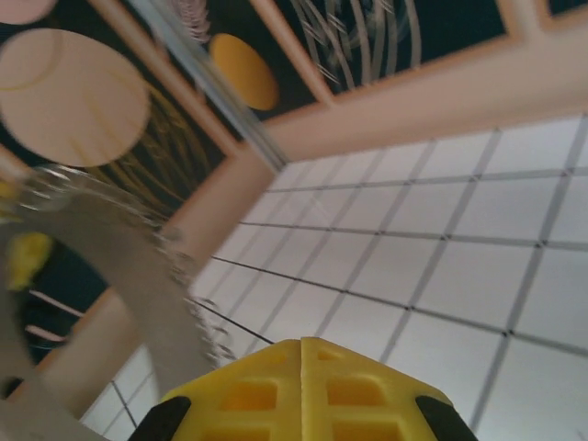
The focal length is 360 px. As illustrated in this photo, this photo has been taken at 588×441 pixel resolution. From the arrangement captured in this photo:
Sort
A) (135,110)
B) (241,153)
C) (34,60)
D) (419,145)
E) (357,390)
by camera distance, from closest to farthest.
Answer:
(357,390) < (419,145) < (34,60) < (135,110) < (241,153)

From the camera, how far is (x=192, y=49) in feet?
2.574

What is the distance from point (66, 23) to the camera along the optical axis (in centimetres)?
66.9

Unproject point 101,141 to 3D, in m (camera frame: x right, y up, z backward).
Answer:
(-0.380, 0.165, -0.712)

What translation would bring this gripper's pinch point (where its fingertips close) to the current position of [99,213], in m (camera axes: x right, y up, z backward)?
(-0.101, 0.040, -0.090)

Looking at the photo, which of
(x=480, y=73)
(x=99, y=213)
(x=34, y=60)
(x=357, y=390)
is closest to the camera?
(x=357, y=390)

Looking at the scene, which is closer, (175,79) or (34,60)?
(34,60)

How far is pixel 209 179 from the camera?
33.26 inches

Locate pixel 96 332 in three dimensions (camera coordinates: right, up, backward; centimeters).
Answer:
(-38.7, -21.2, -70.9)

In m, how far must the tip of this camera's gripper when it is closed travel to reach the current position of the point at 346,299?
0.374

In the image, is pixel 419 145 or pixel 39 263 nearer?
pixel 39 263

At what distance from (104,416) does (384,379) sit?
0.706 metres

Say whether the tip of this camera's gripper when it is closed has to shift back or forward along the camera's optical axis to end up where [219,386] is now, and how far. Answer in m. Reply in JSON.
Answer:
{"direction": "back", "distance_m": 0.025}

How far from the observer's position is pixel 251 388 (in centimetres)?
7.1

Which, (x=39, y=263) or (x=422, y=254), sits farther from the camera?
(x=422, y=254)

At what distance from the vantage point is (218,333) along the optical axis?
58.1cm

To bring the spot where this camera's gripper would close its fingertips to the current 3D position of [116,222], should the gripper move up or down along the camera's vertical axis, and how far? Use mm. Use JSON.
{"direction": "up", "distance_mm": 35}

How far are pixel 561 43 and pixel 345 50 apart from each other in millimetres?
291

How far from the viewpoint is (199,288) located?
2.387 feet

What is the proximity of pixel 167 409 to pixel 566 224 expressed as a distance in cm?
40.5

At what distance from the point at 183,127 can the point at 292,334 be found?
1.800ft

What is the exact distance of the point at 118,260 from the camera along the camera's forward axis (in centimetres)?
19.0

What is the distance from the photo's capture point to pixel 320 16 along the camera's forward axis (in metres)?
0.564

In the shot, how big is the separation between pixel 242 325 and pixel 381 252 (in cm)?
24.0

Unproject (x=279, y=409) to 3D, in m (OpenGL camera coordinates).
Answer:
(-0.002, -0.031, -0.060)

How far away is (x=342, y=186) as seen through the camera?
667mm

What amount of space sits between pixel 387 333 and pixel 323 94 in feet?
1.554
